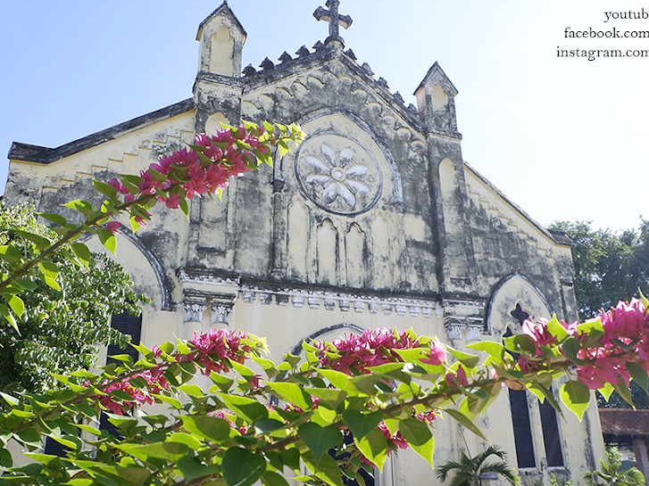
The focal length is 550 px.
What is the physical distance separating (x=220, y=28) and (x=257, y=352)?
1204 centimetres

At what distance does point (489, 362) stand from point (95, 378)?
146 cm

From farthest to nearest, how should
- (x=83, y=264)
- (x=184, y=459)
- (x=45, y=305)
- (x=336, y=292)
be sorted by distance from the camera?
(x=336, y=292)
(x=45, y=305)
(x=83, y=264)
(x=184, y=459)

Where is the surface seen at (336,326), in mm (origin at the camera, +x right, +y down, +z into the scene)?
(249, 1744, 11479)

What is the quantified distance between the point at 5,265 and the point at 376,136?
1060 cm

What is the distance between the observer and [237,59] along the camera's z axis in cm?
1275

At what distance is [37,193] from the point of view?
34.4 feet

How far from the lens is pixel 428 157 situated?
1425 cm

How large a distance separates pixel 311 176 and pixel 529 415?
754 centimetres

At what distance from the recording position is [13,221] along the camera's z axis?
671 cm

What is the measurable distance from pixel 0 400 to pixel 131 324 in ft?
15.4

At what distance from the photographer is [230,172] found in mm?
2315

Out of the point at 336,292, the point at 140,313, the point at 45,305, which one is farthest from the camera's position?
the point at 336,292

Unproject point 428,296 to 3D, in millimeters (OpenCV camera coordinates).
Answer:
(2409, 1232, 12578)

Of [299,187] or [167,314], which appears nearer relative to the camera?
[167,314]

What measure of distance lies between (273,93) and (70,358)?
27.0 feet

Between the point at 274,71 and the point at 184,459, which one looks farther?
the point at 274,71

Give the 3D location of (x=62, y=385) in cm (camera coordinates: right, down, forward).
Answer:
(-108, 59, 237)

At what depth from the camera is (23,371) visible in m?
6.31

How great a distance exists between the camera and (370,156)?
13.7 metres

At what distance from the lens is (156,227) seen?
11000 mm

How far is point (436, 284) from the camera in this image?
508 inches
